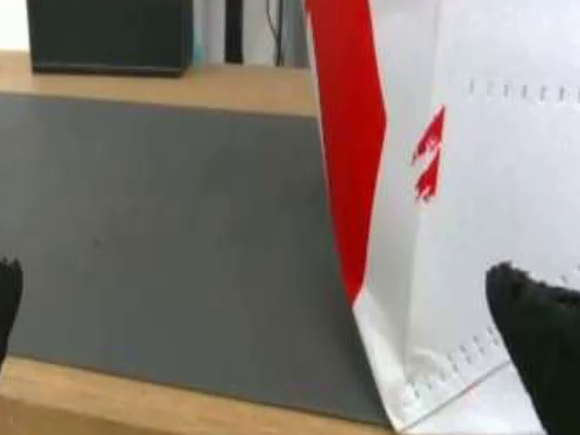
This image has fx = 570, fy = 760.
**Between pixel x=555, y=152 and pixel x=142, y=340, which is further from where the shot was taken?**
pixel x=142, y=340

**Pixel x=432, y=221 and pixel x=309, y=186: which of them is farther from the lens?**
pixel x=309, y=186

**From the camera, how far is pixel x=499, y=109 in inches? Number only.**
7.4

**How far apart, point to point, are pixel x=555, y=152 and pixel x=528, y=15 in inches? Number only.**
1.3

**What is the true 3D distance from pixel x=309, y=186 to pixel x=432, y=221 in inches? Number only.**
9.2

**what depth is pixel x=528, y=15 at
Measure in inches. Number only.**
7.1

